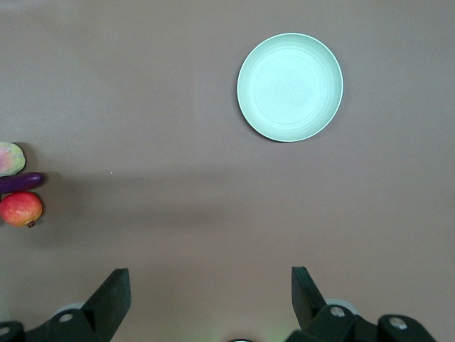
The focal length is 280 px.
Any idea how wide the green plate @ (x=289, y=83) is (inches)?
9
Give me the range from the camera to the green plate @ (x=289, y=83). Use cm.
60
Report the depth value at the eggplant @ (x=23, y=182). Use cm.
61
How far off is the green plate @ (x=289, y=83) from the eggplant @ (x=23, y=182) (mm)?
634
